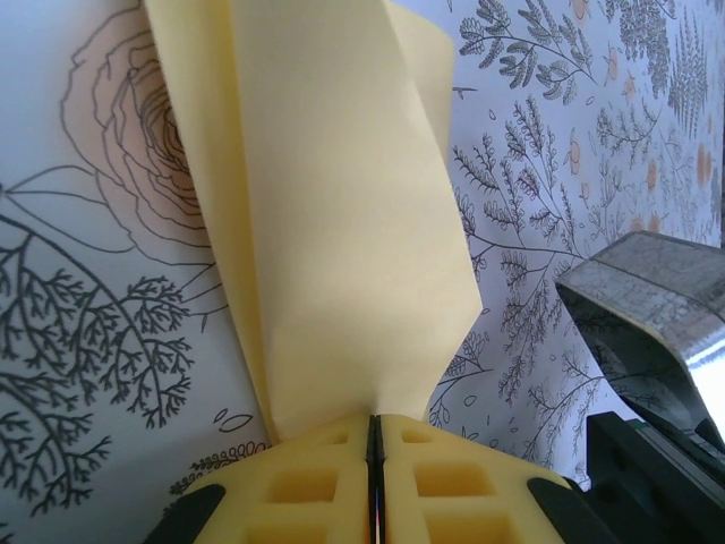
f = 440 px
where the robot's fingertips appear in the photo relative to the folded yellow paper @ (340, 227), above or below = below
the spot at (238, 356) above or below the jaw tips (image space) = above
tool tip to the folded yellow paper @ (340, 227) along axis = 1.0 centimeters
